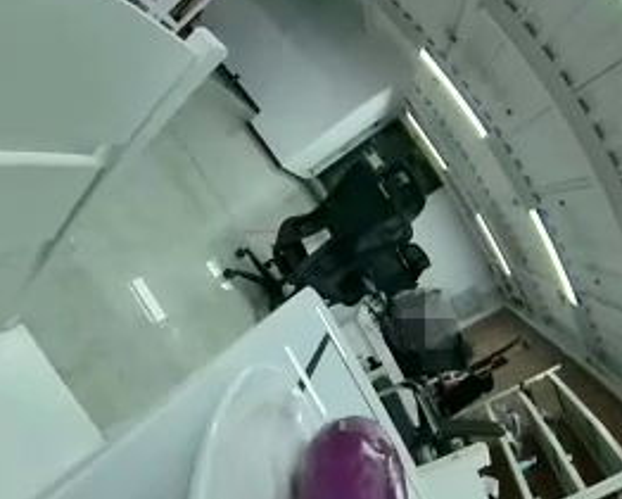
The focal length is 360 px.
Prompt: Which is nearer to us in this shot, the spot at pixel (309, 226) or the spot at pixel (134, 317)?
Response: the spot at pixel (134, 317)

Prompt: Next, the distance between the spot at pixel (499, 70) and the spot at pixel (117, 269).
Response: 4.24 m

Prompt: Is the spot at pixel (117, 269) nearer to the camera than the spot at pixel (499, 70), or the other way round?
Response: the spot at pixel (117, 269)

